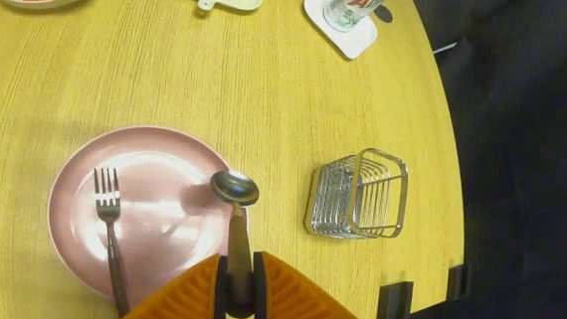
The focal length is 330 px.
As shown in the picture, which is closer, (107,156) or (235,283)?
(235,283)

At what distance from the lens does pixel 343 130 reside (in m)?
0.469

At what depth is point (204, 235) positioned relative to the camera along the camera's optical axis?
12.88 inches

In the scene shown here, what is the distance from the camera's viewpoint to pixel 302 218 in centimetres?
39.9

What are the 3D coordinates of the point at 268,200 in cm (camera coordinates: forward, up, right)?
(38.4, -5.6, -1.7)

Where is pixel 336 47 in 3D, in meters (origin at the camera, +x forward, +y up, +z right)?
(0.521, 0.216, 0.095)

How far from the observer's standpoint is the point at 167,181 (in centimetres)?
32.3

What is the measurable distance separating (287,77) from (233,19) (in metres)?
0.131

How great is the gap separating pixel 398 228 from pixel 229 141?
8.95 inches

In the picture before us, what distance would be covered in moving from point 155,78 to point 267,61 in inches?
6.43

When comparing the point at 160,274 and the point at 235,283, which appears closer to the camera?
the point at 235,283

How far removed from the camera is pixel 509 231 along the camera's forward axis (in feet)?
2.233

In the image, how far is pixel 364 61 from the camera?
0.543 m

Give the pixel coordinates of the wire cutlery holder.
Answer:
[357,195]

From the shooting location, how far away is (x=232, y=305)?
0.116 metres

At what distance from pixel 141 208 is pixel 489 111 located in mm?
858

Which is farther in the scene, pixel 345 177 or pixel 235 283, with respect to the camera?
pixel 345 177

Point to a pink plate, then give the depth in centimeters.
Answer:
(168, 159), 32.8 centimeters

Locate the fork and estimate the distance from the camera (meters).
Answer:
(110, 237), 0.278 meters

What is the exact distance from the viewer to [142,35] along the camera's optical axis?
14.35 inches

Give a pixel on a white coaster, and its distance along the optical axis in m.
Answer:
(343,30), 0.531 m

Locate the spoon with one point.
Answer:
(235, 229)
